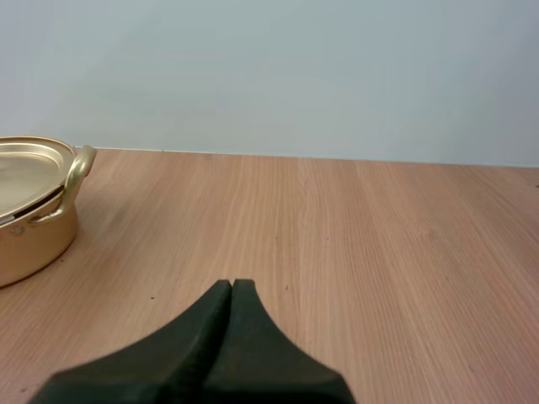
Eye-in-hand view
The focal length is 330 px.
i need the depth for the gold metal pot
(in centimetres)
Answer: 28.3
